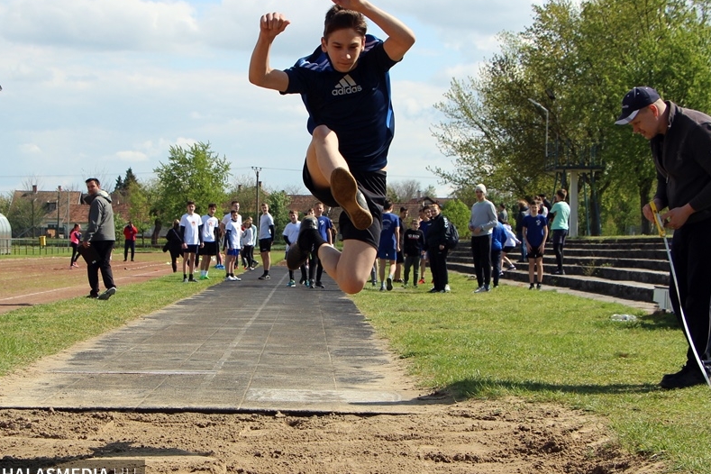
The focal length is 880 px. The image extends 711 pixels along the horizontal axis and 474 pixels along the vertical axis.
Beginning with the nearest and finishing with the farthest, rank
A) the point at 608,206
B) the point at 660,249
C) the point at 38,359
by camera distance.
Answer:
the point at 38,359
the point at 660,249
the point at 608,206

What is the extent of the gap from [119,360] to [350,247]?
3.55m

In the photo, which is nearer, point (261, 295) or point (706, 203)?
point (706, 203)

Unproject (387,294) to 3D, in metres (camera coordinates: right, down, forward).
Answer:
(0.68, 1.20, 18.43)

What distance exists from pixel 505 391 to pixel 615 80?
38.4 metres

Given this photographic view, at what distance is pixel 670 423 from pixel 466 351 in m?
3.60

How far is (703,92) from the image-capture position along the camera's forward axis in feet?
123

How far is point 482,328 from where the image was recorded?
433 inches

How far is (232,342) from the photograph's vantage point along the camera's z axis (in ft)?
32.2

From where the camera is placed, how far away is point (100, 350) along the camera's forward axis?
29.8 ft

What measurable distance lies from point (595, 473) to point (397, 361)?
4.13m

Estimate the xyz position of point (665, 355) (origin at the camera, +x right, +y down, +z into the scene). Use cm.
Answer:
(284, 109, 803)

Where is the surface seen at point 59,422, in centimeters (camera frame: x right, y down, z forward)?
(-184, 116, 553)

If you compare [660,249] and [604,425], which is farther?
[660,249]

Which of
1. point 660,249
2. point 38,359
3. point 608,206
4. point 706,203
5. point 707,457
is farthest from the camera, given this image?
point 608,206

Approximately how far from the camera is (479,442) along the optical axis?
16.7 feet

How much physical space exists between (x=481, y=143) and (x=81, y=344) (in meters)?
48.2

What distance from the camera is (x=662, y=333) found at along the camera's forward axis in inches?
385

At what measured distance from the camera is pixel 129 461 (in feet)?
15.0

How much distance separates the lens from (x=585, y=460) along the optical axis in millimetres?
4680

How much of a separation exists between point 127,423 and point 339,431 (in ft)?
4.40

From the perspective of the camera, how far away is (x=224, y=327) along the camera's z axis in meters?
11.5
